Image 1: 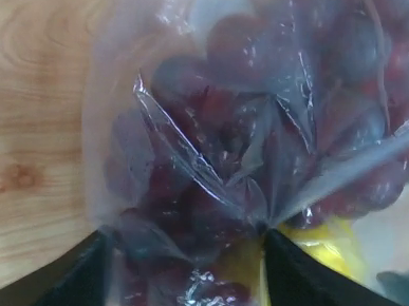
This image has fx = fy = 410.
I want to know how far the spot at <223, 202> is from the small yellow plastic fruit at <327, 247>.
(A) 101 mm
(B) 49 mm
B
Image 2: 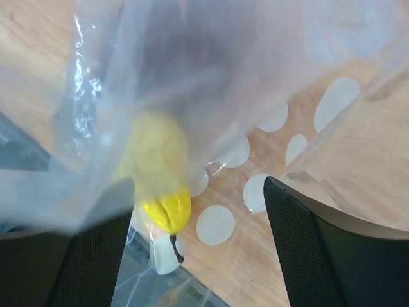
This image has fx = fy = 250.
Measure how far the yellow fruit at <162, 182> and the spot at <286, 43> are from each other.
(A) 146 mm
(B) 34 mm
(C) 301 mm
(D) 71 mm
A
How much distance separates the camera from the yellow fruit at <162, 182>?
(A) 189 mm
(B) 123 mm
A
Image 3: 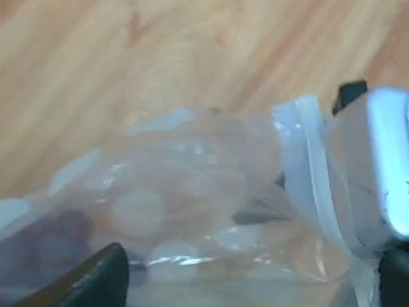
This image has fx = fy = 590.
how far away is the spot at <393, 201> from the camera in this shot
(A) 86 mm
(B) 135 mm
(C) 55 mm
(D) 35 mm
B
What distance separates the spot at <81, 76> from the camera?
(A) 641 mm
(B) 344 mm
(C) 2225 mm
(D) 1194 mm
B
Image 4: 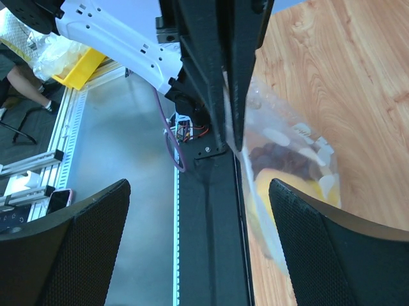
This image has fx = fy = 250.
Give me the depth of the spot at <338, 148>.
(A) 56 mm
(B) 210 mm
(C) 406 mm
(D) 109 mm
C
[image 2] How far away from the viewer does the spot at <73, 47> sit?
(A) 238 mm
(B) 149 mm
A
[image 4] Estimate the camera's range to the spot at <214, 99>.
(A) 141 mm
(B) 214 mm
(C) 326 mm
A
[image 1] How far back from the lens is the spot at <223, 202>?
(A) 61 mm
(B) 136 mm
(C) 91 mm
B
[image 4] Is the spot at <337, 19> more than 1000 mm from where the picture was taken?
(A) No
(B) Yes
A
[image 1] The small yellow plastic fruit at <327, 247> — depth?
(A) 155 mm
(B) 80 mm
A
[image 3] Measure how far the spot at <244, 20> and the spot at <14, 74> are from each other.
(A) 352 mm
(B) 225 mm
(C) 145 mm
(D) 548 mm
C
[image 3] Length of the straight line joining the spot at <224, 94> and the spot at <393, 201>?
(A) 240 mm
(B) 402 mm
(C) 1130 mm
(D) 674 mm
A
